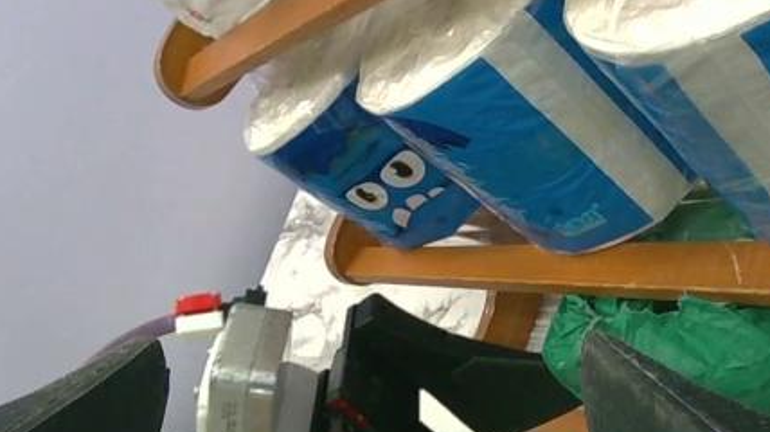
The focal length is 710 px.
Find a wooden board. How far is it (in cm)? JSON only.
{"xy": [747, 272], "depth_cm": 22.4}
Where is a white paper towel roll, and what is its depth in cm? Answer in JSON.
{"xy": [475, 71], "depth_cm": 21.8}
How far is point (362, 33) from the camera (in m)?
0.297
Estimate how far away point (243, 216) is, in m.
0.984
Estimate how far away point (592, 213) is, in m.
0.260
